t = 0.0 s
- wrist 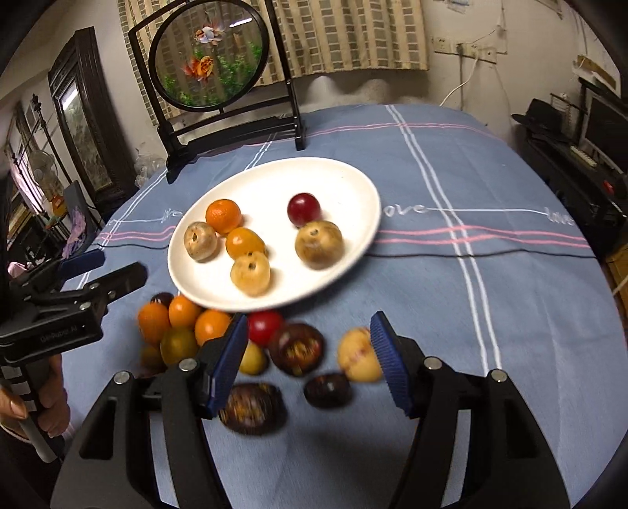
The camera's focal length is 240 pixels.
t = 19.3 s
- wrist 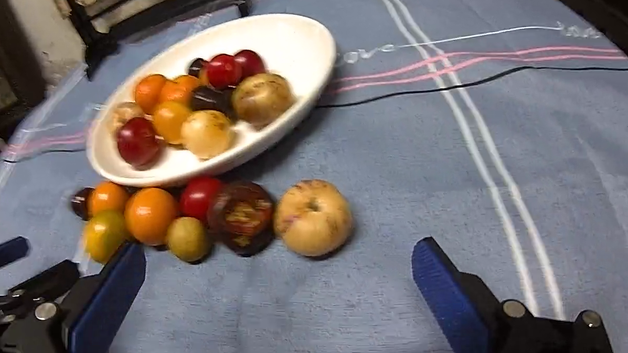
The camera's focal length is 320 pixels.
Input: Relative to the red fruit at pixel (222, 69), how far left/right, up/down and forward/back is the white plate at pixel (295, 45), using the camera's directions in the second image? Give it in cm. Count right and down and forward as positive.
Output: 6.2, -4.2, 6.8
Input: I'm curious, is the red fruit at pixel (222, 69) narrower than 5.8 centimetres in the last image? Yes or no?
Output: Yes
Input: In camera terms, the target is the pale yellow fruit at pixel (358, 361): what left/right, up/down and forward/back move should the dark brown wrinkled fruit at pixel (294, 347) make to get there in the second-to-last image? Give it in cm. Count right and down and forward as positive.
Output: 4.1, 0.2, -2.2
